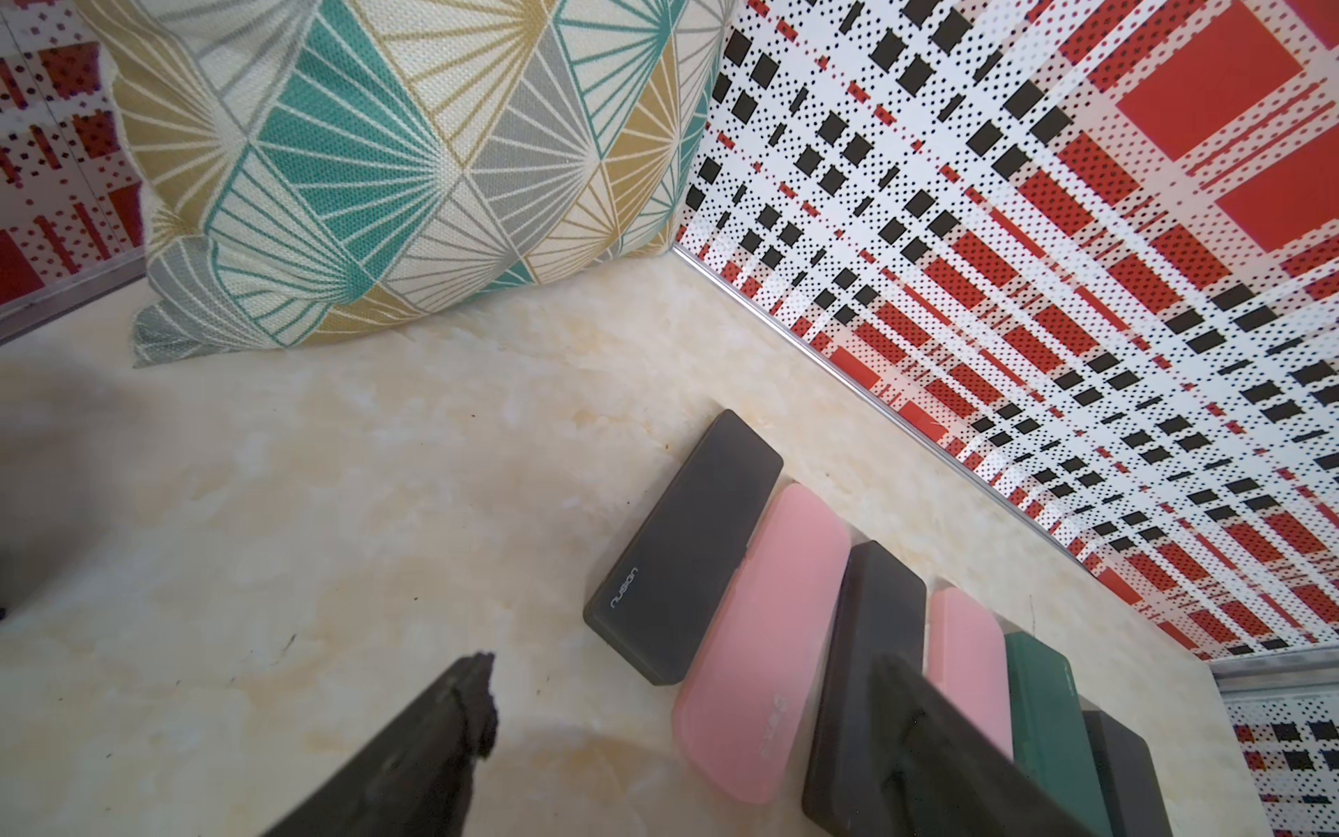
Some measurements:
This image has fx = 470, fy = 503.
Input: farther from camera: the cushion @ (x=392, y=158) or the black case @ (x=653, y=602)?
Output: The black case, I'd say.
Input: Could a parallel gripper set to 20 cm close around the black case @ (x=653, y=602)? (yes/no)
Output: Yes
